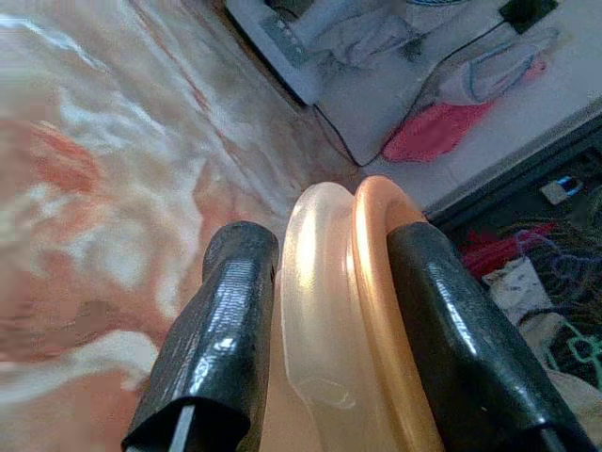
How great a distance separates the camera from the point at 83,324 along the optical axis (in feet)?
0.501

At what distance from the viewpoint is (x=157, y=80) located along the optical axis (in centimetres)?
31.9

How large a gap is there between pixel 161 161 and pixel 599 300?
33.04 inches

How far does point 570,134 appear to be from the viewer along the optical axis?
31.25 inches

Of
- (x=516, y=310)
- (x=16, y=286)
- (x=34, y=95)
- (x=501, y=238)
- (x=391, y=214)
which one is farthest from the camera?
(x=501, y=238)

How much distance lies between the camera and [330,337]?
0.074 m

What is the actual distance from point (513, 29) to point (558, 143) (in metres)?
0.269

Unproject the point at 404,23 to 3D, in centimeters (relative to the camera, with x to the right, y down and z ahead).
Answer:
(24.4, -47.7, 89.1)

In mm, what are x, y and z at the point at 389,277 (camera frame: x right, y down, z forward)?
(20, 12, 85)

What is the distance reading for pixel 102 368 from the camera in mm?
149

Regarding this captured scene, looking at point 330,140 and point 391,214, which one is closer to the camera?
point 391,214

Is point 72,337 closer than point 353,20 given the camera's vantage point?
Yes

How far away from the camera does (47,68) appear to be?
0.219 m

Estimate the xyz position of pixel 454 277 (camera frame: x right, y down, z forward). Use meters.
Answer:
(0.030, 0.010, 0.073)

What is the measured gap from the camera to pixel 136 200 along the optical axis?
0.217 m

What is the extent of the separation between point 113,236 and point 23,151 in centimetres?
5.5

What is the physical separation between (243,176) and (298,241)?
259 mm

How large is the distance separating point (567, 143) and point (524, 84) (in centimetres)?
15.7

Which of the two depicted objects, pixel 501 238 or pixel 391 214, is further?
pixel 501 238

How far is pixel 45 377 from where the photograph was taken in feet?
0.432

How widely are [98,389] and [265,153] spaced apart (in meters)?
0.320

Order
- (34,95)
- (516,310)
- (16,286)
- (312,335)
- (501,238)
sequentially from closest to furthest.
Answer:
(312,335)
(16,286)
(34,95)
(516,310)
(501,238)

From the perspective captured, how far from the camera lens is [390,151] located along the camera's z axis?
879 millimetres
